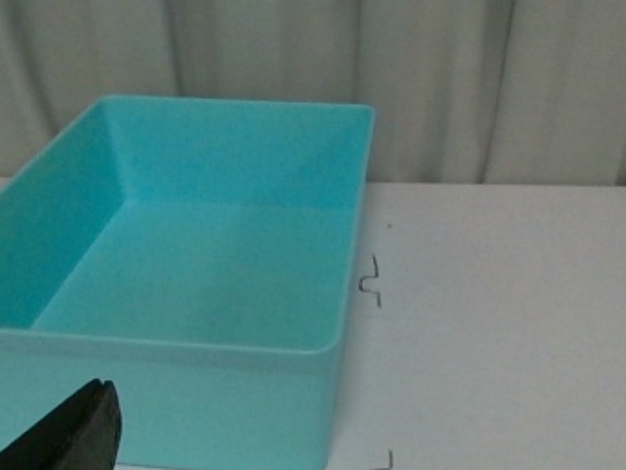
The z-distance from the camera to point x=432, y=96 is 61 cm.
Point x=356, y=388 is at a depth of 46 cm.
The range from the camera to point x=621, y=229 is 65 cm.
